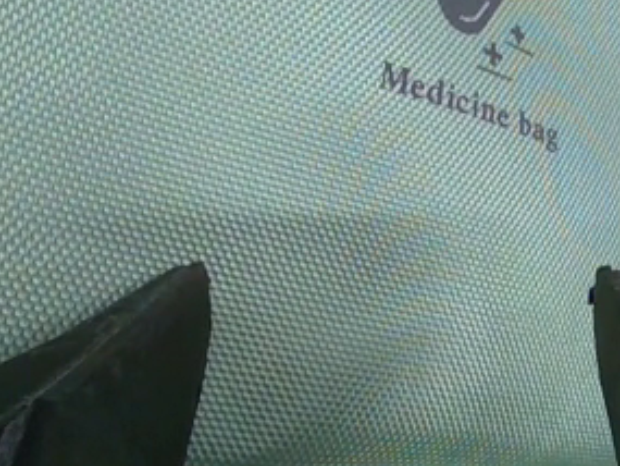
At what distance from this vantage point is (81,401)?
10.2cm

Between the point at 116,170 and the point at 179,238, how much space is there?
1.5cm

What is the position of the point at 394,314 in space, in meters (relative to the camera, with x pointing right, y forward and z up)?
(0.017, 0.172, -0.016)

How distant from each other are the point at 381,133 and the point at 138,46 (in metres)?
0.05

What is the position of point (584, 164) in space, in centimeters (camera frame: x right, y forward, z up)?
(6.9, 20.5, 1.7)

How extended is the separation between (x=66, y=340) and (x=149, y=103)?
0.165ft

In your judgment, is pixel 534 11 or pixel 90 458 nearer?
pixel 90 458

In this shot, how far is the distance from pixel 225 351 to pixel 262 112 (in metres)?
0.04

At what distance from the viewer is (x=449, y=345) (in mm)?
178

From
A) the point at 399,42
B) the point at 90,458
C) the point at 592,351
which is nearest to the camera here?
the point at 90,458

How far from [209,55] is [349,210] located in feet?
0.13

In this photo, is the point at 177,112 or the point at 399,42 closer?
the point at 177,112

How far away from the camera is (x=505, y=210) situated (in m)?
0.19

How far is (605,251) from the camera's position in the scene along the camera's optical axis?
20.6 cm

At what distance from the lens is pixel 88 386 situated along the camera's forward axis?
0.341ft

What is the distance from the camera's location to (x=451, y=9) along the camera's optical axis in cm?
18.7

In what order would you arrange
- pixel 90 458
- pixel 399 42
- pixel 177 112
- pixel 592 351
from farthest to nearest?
pixel 592 351 → pixel 399 42 → pixel 177 112 → pixel 90 458

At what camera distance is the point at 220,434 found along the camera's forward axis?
155 mm

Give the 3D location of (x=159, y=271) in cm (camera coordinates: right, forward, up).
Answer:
(-2.5, 14.8, -0.6)

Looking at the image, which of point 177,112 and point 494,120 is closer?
point 177,112

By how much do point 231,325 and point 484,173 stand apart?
0.07m

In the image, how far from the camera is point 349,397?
0.546 feet

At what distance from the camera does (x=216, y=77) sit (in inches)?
6.14
